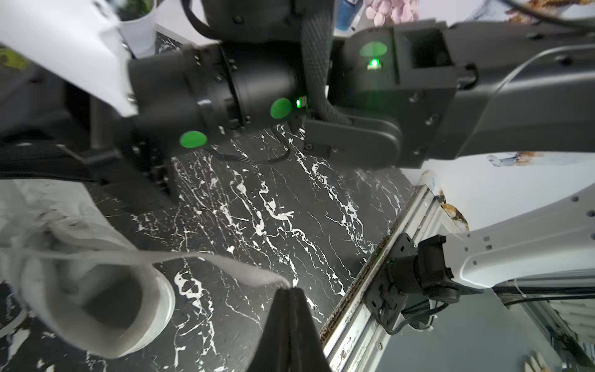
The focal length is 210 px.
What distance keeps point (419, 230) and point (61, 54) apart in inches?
24.67

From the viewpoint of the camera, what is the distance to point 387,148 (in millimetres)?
111

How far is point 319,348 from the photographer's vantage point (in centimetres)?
6.2

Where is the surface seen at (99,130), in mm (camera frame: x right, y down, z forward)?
(-83, -21, 90)

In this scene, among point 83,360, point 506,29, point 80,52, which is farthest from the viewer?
point 83,360

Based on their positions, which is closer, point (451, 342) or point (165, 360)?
point (165, 360)

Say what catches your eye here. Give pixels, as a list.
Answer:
- flat white lace (225, 263)

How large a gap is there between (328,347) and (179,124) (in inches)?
14.41

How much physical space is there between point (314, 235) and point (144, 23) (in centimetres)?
40.3

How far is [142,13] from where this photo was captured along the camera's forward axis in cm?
29.6

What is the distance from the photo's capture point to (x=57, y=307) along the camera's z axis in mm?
169

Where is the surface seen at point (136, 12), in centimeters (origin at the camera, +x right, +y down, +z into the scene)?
(-21.8, -22.3, 29.2)

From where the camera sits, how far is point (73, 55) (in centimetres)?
7.6

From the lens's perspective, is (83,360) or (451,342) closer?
(83,360)

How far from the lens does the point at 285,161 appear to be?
0.435m

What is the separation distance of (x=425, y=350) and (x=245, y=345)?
1.138ft

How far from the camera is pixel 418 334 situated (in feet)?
1.310

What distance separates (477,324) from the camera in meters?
0.473
